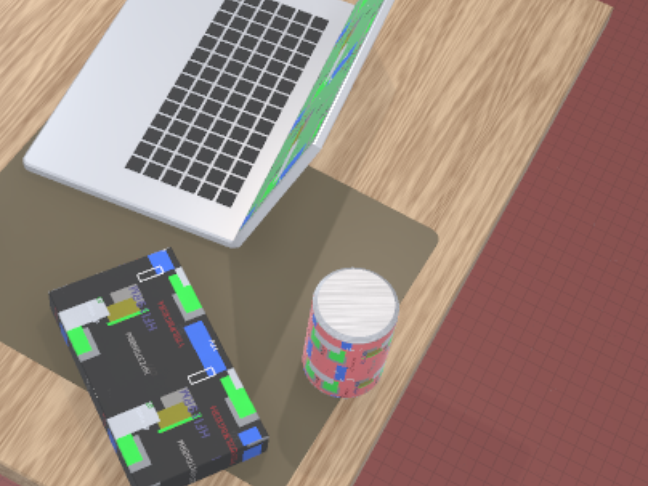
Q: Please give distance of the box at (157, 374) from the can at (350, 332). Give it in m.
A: Roughly 0.18 metres.
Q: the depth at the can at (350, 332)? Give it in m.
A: Roughly 1.17 metres.
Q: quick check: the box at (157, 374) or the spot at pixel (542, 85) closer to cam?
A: The box at (157, 374).
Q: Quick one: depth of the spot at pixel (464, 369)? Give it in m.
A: Roughly 2.11 metres.
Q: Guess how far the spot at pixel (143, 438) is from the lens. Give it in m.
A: Roughly 1.19 metres.
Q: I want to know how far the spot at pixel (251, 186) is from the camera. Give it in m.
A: Roughly 1.36 metres.
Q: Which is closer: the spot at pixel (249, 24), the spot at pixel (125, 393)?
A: The spot at pixel (125, 393).
